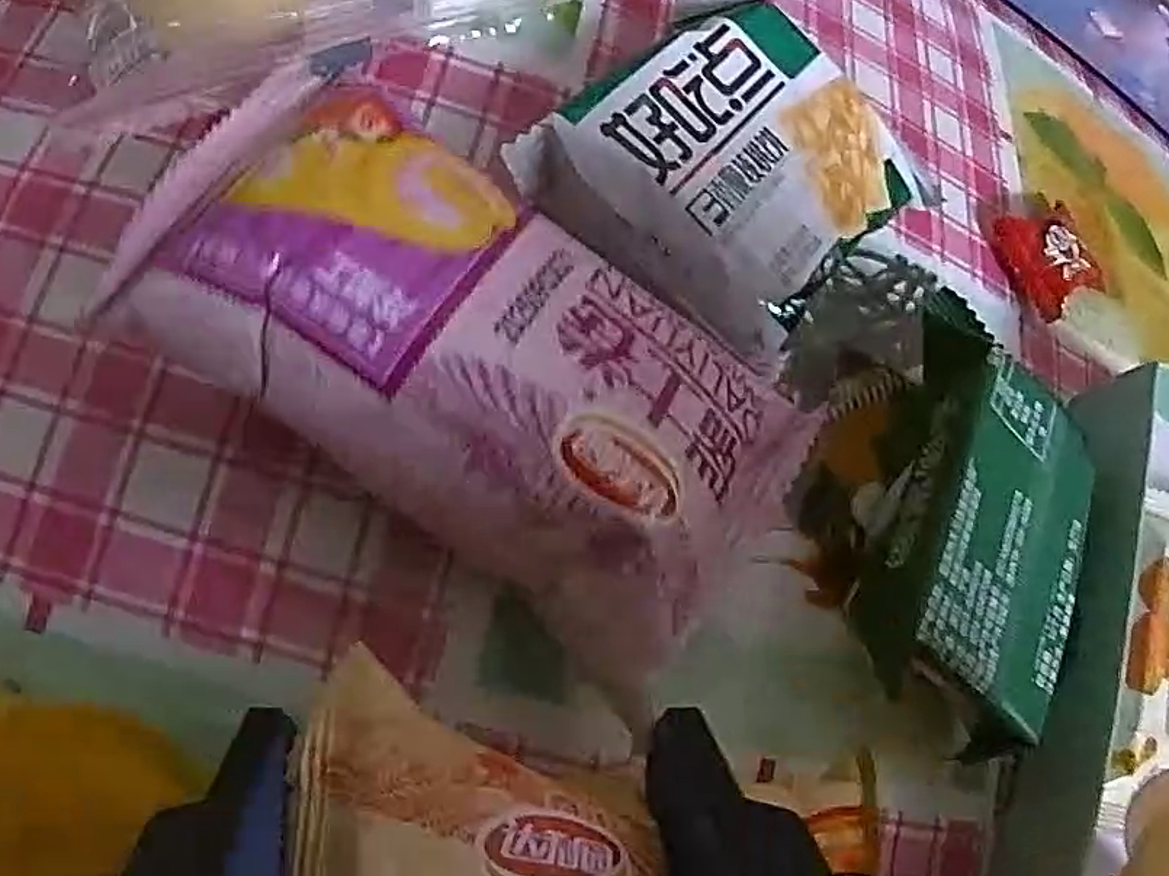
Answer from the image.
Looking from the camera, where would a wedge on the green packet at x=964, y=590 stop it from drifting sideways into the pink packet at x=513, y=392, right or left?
left
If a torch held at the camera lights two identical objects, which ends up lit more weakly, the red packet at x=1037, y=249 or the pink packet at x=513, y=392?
the red packet
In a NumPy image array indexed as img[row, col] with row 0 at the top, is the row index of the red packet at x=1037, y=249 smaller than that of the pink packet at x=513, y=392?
yes
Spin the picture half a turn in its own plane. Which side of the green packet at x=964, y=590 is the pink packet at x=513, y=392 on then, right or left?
right
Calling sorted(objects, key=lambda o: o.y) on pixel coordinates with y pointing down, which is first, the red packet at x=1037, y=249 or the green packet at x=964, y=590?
the red packet
